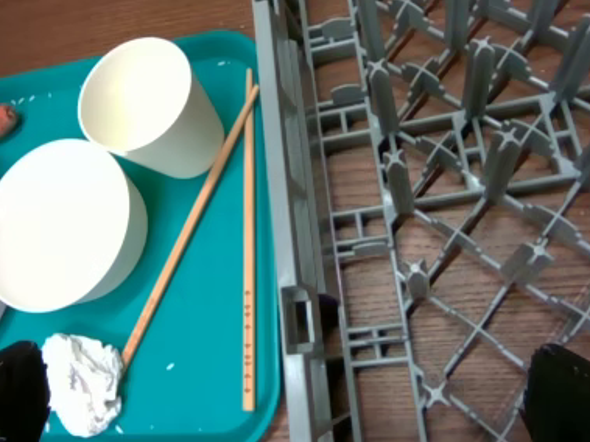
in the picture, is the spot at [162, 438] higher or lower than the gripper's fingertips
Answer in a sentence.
In the picture, the spot at [162, 438] appears lower than the gripper's fingertips.
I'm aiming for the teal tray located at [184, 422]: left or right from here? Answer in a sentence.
To grasp the teal tray located at [184, 422], the jaws have to slide left.
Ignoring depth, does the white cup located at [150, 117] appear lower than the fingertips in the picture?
No.
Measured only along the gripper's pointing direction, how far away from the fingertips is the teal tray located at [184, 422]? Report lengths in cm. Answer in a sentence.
Projected onto the approach axis, the distance from the fingertips to the teal tray located at [184, 422] comes to 15.6 centimeters.
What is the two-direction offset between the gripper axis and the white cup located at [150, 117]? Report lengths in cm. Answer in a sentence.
The sideways and vertical offset from the gripper's axis to the white cup located at [150, 117] is 9.6 centimeters to the left and 3.2 centimeters down.
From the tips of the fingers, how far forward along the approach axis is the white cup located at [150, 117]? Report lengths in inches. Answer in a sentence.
Depth-wise, along the approach, the white cup located at [150, 117] lies in front of the fingers by 10.5 inches.
